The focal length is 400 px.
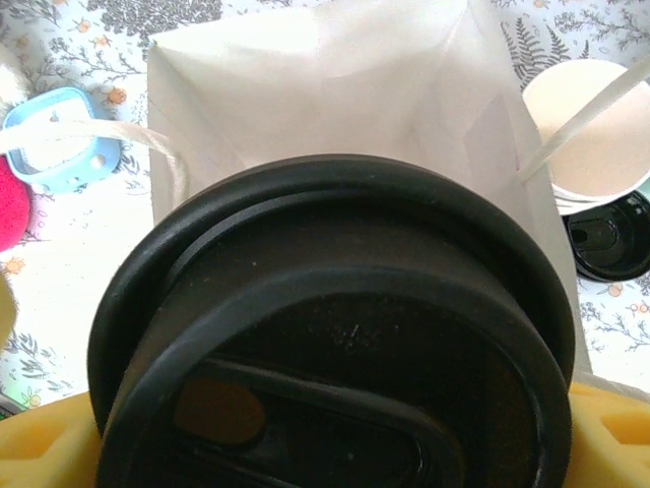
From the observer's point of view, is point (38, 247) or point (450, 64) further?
point (38, 247)

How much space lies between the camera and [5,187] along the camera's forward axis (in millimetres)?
372

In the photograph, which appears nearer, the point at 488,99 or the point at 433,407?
the point at 433,407

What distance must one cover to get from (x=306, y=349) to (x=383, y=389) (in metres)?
0.014

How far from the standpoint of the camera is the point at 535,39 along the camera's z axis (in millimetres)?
410

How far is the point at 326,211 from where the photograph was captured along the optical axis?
6.1cm

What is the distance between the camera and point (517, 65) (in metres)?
0.406

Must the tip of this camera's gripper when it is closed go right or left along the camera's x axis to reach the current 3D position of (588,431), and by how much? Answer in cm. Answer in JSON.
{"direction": "right", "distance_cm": 4.2}

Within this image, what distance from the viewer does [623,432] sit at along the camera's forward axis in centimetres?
6.4

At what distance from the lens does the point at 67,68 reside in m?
0.427

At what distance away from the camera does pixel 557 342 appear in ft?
0.220

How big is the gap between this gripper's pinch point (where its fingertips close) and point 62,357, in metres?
0.398

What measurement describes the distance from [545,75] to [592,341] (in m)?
0.258

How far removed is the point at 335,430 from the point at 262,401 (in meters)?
0.014

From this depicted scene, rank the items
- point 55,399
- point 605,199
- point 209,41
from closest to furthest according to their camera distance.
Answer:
1. point 209,41
2. point 605,199
3. point 55,399

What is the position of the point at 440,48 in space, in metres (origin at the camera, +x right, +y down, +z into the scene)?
(0.045, -0.078, 0.158)

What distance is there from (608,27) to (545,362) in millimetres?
501

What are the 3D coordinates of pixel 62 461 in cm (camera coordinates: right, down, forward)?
(-3.9, 3.2, 5.8)

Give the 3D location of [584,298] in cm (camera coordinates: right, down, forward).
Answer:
(24.3, 5.2, 37.2)

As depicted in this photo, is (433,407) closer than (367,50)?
Yes

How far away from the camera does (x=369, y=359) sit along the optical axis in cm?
6.1

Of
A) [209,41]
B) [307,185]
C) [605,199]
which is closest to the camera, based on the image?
[307,185]

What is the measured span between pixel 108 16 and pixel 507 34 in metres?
0.433

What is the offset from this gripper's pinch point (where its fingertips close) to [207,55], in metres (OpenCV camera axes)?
(-0.045, -0.104, 0.050)

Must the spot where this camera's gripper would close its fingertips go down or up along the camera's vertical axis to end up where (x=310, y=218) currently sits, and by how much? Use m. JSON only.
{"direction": "up", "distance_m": 0.039}

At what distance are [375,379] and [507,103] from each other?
11.9cm

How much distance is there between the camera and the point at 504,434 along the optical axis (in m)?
0.066
